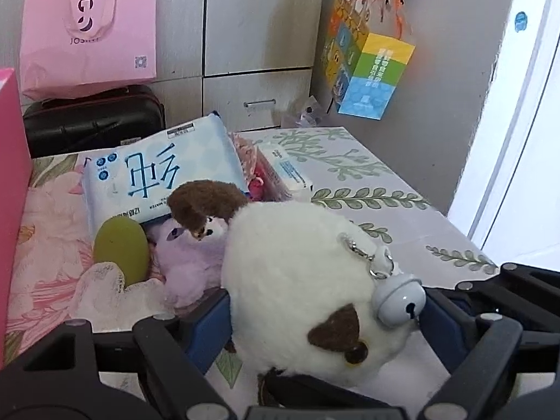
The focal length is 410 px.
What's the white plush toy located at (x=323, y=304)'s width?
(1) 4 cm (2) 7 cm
2

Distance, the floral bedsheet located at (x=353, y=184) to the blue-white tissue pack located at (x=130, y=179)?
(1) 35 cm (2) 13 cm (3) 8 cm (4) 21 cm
4

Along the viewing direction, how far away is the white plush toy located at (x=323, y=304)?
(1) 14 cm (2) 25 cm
1

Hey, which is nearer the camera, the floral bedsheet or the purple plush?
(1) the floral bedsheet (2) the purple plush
2

